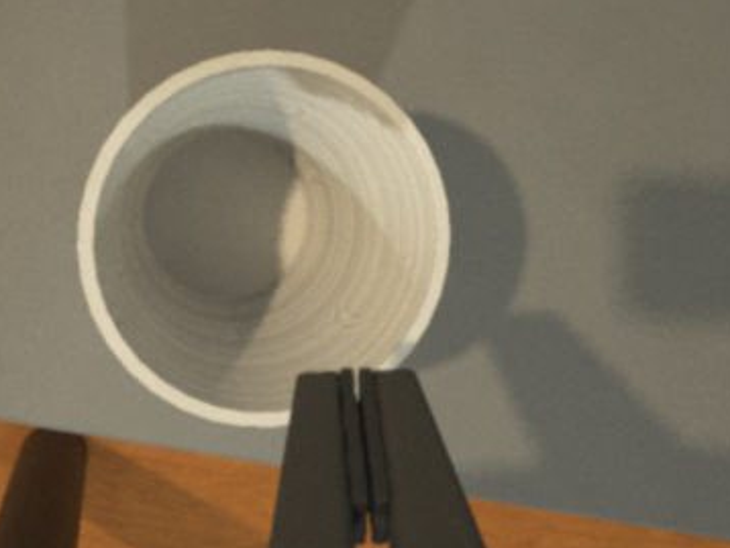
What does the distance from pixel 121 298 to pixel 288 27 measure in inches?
4.41

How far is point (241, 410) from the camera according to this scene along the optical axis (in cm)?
17.4

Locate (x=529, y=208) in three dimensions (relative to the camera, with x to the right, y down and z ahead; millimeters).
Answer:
(55, -22, 279)

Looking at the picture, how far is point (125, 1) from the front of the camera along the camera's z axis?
23.0 centimetres

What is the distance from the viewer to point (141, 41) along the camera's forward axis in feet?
0.766

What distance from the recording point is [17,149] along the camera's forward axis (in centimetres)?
22.7

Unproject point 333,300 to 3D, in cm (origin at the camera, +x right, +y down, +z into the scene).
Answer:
(-0.9, 0.7, 21.7)

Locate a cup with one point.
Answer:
[262, 233]

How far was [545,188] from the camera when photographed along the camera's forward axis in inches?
11.02

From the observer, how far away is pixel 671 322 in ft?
0.990

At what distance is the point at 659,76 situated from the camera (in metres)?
0.287

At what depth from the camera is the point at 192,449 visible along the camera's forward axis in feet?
0.840
